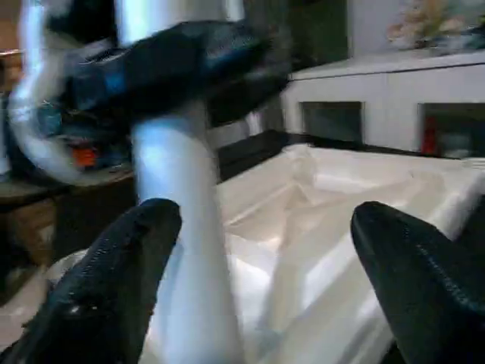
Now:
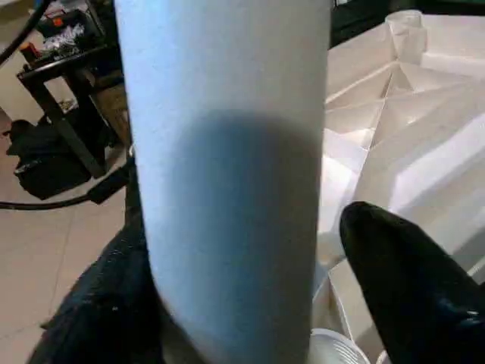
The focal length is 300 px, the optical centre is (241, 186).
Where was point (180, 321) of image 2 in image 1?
out of view
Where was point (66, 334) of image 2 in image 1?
on the gripper
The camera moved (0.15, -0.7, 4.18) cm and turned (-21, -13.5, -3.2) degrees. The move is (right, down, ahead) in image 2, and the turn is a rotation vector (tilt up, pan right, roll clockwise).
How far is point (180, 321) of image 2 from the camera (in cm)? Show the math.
Match in image 1: out of view, so can't triangulate
Depth by eye ~ 6.7 cm
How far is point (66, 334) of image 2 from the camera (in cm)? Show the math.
Match in image 1: it moves with the camera, so can't triangulate
Depth by eye ~ 5.1 cm
